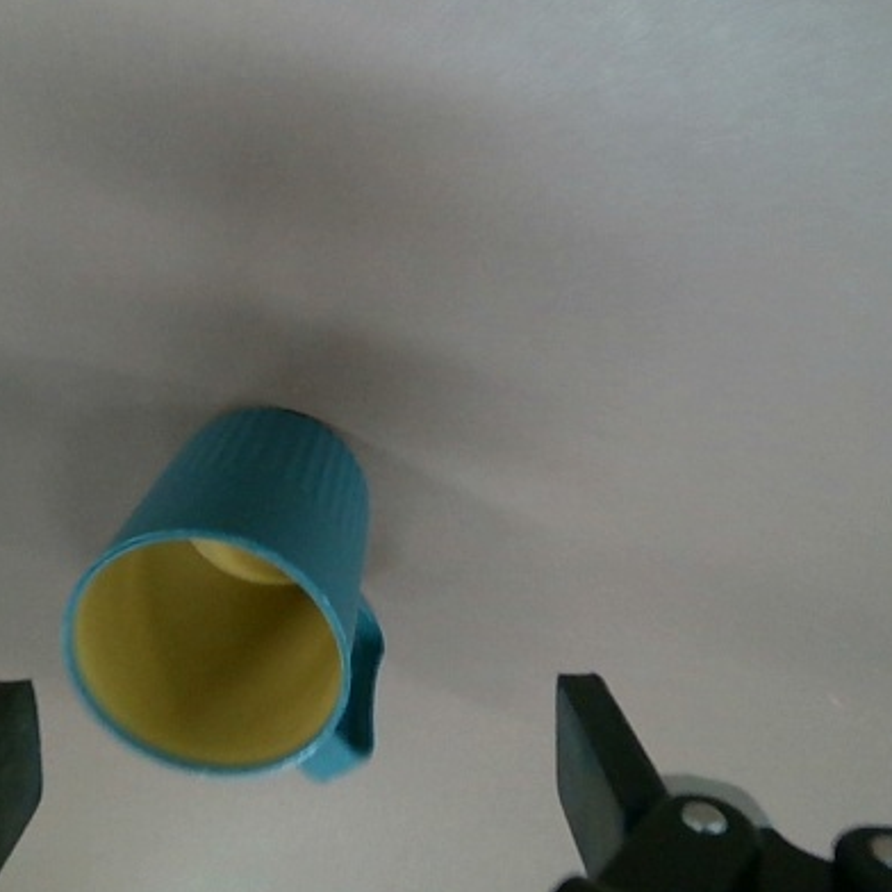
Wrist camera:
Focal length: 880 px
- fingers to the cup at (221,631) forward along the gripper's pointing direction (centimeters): 13.2
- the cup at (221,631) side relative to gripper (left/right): left
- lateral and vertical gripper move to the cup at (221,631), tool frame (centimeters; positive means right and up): [-3.4, -4.4]
